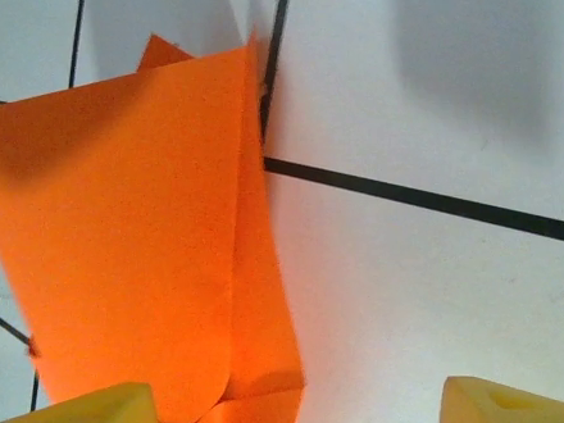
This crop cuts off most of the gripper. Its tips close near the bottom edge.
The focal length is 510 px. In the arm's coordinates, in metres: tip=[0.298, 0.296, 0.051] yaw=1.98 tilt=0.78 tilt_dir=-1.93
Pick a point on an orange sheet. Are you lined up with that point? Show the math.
Orange sheet: pixel (118, 189)
Where the gripper would land if it went straight down: (387, 364)
Offset right in the picture ≈ -0.050 m
Offset up in the picture ≈ 0.045 m
Picture right, in the arm's axes = (cos(yaw), sin(yaw)) = (cos(1.98), sin(1.98)) = (-0.398, 0.917)
Picture up, in the arm's axes = (-sin(yaw), cos(yaw)) = (-0.917, -0.398)
Move = offset right × picture right + offset up × picture up = -0.050 × (-0.398, 0.917) + 0.045 × (-0.917, -0.398) = (-0.021, -0.064) m
Goal = tip + move = (0.298, 0.296) + (-0.021, -0.064) = (0.277, 0.232) m
Distance to move = √((-0.021)² + (-0.064)²) = 0.067 m
Lined up (within 0.02 m)? 0.067 ≥ 0.02, so no
